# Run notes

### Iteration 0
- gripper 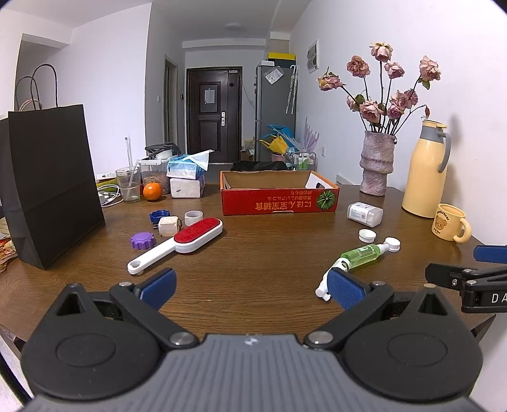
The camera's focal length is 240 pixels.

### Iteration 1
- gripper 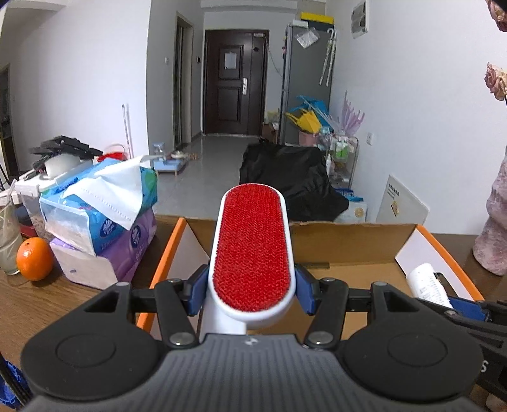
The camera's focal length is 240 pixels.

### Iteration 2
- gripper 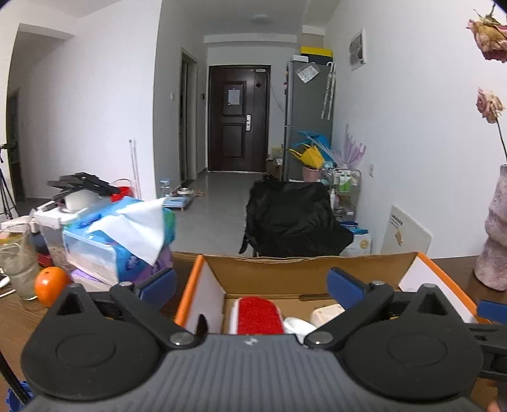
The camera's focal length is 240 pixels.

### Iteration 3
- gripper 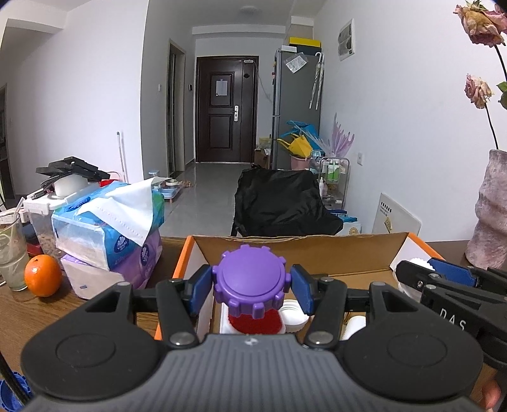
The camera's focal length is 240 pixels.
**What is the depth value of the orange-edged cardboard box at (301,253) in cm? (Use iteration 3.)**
Close to 31.1 cm.

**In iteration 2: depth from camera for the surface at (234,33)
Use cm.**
342.7 cm, roughly.

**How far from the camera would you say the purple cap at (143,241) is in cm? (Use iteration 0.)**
Roughly 45.5 cm from the viewpoint.

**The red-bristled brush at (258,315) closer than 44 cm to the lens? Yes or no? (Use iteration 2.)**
yes

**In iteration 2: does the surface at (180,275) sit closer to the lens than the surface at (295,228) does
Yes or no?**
yes

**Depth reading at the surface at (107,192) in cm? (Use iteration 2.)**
Its depth is about 31.9 cm.

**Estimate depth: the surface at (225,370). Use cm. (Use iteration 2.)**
The depth is 4.7 cm.

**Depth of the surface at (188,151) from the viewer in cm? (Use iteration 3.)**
Maybe 415.3 cm.

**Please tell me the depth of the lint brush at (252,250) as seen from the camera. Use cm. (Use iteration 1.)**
About 14.7 cm from the camera.

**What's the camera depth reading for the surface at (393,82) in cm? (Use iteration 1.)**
It's 109.6 cm away.

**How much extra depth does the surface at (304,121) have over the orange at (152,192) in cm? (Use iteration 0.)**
Roughly 202.4 cm farther from the camera.

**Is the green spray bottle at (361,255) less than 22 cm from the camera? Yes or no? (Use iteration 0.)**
no

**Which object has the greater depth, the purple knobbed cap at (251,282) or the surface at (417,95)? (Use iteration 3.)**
The surface at (417,95) is the more distant one.

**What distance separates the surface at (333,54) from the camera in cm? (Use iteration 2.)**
About 233.2 cm from the camera.

